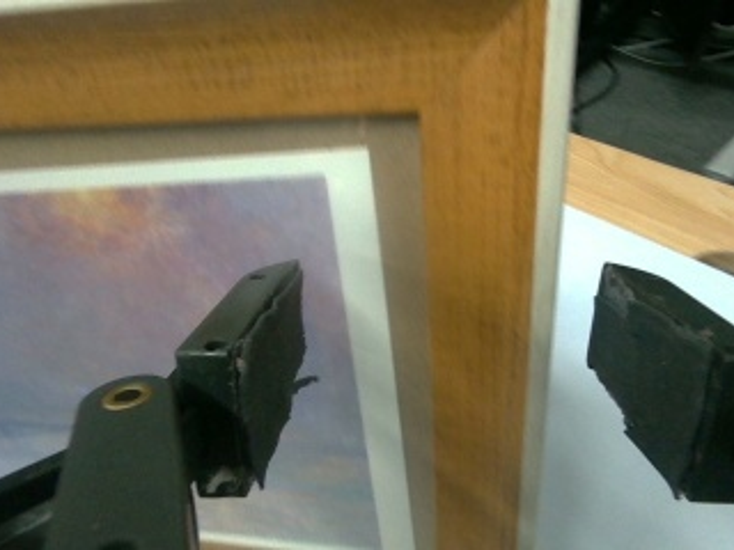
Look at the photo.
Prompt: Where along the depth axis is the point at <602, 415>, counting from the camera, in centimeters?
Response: 21.2 cm

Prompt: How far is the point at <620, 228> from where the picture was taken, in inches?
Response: 11.3 in

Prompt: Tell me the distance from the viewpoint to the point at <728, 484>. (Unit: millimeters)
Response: 70 mm

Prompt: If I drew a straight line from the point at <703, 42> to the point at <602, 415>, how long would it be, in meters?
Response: 1.536 m

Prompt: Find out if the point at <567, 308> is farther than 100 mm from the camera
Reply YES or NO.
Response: YES

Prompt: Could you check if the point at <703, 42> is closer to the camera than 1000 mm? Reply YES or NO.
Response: NO

